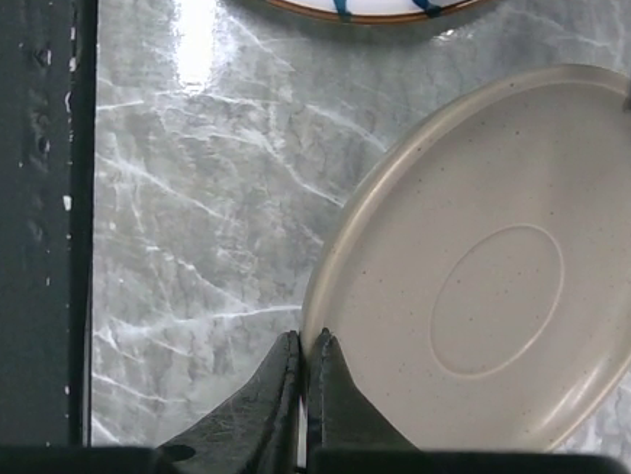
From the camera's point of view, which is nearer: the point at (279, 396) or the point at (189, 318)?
the point at (279, 396)
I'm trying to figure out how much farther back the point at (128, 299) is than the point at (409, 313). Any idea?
74 mm
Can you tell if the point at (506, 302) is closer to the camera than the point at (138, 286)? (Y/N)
Y
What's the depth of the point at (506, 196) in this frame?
162 mm
